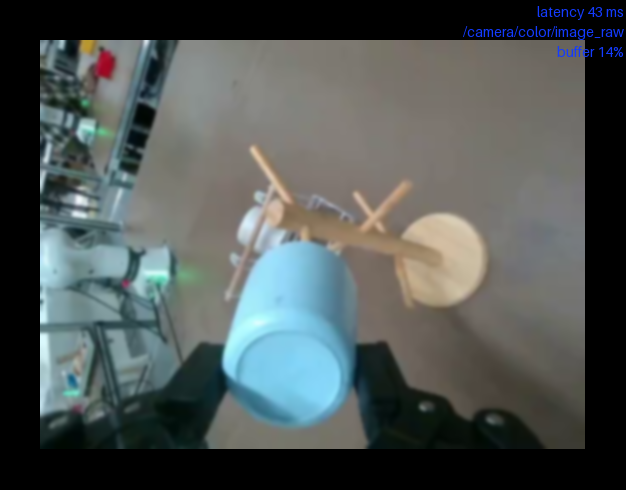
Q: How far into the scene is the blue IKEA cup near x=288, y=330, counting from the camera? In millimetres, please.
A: 114
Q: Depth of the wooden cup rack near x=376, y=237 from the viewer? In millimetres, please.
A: 393
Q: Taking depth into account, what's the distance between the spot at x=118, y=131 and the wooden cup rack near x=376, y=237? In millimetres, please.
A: 2398
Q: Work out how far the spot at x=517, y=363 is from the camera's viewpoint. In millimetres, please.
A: 438
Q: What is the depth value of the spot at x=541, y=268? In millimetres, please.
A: 432
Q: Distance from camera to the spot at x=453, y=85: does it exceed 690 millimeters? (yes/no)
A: no
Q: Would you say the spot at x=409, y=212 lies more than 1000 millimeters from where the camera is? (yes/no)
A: no
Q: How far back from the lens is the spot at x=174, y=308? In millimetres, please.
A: 1192
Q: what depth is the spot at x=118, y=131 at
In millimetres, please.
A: 2186
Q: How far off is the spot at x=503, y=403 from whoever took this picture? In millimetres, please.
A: 444
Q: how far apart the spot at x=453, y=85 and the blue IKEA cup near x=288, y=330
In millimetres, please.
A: 585
